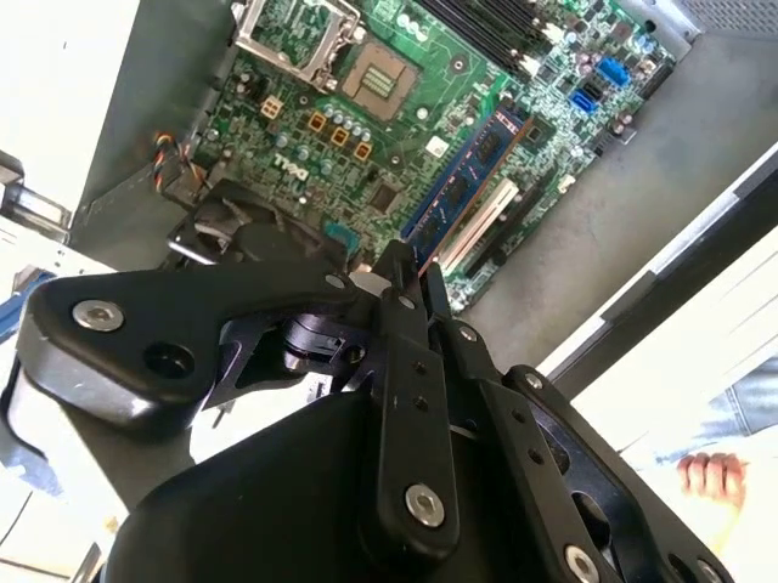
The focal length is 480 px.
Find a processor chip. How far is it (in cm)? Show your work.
Location: (379, 81)
Edge pixels: (363, 108), (395, 53)
Span in pixels = sqrt((395 - 363)^2 + (108 - 53)^2) = 64 px
Real span ≈ 4.0 cm
Depth = focal length * real span / span in pixels = 480 * 4.0 / 64 = 30.0 cm
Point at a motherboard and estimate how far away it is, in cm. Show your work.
Location: (430, 124)
Edge pixels: (238, 32), (578, 176)
Span in pixels = sqrt((578 - 238)^2 + (176 - 32)^2) = 369 px
Real span ≈ 24.8 cm
Depth = focal length * real span / span in pixels = 480 * 24.8 / 369 = 32.3 cm
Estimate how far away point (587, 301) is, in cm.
28.6
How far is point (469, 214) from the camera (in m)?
0.37
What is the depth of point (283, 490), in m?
0.06
